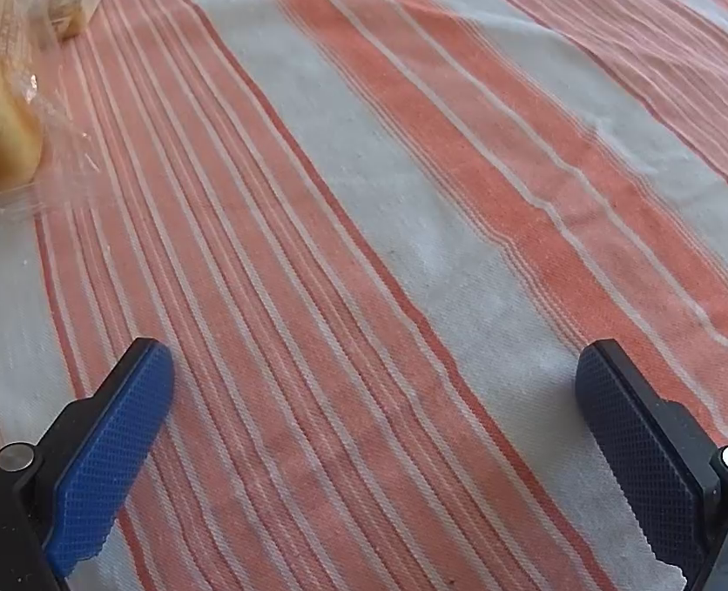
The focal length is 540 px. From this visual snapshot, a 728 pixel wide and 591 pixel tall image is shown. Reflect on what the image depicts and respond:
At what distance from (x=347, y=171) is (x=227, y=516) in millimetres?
97

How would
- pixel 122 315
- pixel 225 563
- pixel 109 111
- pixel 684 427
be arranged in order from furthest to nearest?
pixel 109 111, pixel 122 315, pixel 225 563, pixel 684 427

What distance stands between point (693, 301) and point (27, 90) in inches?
7.94

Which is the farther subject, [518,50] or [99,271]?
[518,50]

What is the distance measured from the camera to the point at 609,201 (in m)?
0.141

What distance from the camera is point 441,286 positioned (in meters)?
0.132

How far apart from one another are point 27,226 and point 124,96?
0.195ft

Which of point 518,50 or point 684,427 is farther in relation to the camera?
point 518,50

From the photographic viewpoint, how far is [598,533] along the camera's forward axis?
0.335 ft

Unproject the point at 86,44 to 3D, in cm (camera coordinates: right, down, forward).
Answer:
(-11.8, -10.0, 18.5)

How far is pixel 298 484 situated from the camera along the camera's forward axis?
111 millimetres

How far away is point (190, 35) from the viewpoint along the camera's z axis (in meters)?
0.183

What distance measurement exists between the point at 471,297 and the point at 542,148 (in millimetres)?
56

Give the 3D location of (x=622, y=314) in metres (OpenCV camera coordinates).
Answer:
(0.065, 0.007, 0.125)

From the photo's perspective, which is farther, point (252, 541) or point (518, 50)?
point (518, 50)

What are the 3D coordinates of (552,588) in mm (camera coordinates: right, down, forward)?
(39, 64, 98)

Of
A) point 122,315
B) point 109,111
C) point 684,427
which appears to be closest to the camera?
point 684,427

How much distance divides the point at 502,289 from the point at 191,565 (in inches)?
3.84

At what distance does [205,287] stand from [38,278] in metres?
0.053

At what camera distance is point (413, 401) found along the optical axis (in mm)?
119

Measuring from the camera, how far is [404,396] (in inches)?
4.71

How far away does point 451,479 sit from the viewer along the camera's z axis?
111 millimetres

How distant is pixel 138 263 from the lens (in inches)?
5.41
